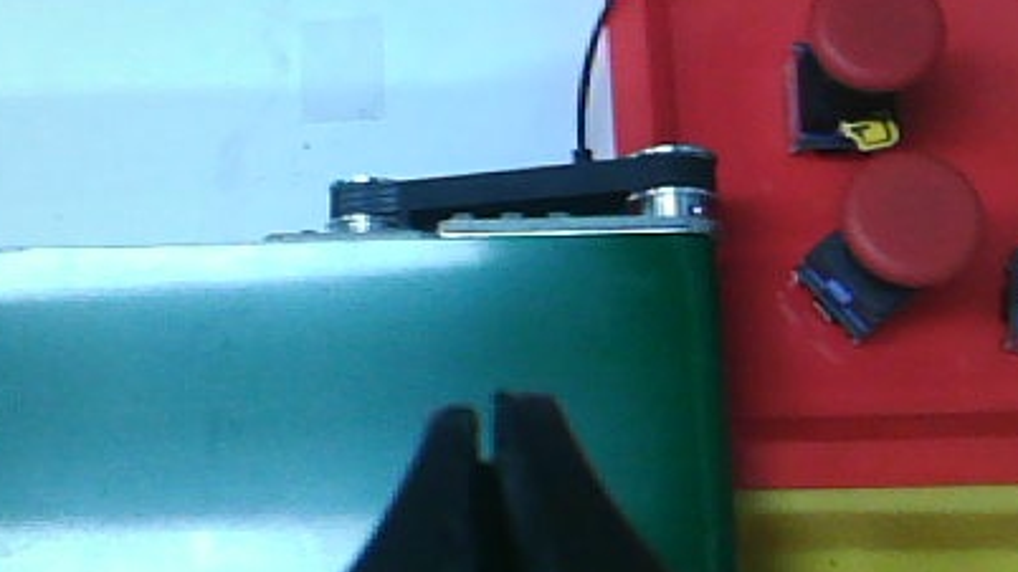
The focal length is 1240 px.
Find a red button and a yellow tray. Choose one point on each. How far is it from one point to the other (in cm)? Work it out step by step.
Red button: pixel (874, 36), depth ≈ 35.2 cm
Yellow tray: pixel (986, 570), depth ≈ 37.4 cm
Offset in the image plane ≈ 16.2 cm
Depth offset = 37.4 - 35.2 = 2.2 cm
Straight-line distance = √(offset in the image plane² + depth offset²) = √(16.2² + 2.2²) = 16.3 cm
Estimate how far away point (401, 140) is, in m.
0.436
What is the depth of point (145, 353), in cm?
34.6
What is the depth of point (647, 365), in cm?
33.5
